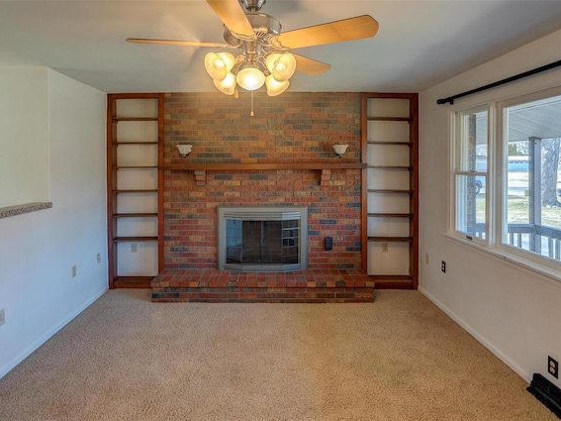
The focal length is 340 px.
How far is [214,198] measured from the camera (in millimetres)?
4081

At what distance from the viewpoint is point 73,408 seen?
2.01 metres

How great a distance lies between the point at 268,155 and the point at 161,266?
1832 mm

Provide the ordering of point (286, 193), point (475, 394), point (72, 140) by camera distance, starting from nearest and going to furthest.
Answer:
1. point (475, 394)
2. point (72, 140)
3. point (286, 193)

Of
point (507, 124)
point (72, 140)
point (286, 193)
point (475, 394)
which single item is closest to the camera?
point (475, 394)

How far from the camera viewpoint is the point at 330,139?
405cm

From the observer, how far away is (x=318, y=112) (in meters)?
4.02

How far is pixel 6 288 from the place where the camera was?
243 centimetres

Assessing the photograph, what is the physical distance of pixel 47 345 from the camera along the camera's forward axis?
275 centimetres

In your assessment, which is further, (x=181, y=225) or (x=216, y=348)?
(x=181, y=225)

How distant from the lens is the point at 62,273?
3.14m

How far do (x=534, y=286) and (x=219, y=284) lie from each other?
106 inches

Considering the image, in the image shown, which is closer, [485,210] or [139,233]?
[485,210]

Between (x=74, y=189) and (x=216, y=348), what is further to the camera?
(x=74, y=189)

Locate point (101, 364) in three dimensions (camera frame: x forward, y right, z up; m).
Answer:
(2.48, -1.31, -1.12)

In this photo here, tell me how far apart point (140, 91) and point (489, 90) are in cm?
346

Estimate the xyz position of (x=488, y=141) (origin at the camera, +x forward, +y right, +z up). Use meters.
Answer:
(2.78, 1.66, 0.55)

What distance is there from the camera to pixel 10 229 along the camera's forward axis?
2483 mm

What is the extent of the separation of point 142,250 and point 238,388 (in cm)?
254

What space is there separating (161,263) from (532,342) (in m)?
3.55

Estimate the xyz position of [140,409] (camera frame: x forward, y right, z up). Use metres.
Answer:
(2.01, -0.82, -1.17)

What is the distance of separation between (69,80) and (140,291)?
91.6 inches

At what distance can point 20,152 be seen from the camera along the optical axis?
9.60ft
